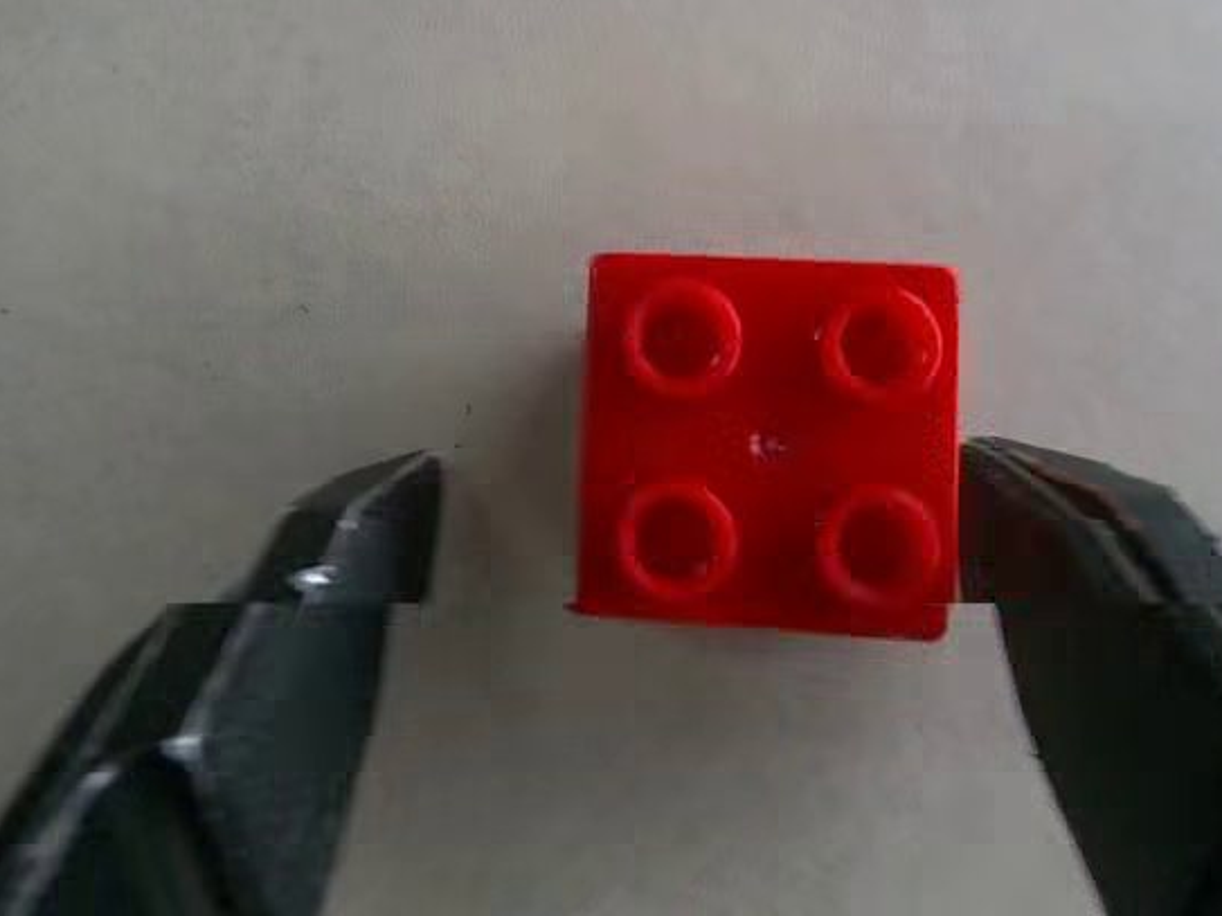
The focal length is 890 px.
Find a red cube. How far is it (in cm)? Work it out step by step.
Position in the image: (773, 455)
Edges: (584, 437), (955, 453)
Size in the image = sqrt((955 - 584)^2 + (453 - 437)^2) = 371 px
Real size: about 3.6 cm
Distance from the camera = focal length * real size / size in the image = 890 * 3.6 / 371 = 8.6 cm
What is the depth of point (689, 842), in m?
0.099
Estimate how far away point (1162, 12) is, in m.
0.119
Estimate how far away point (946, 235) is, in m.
0.115
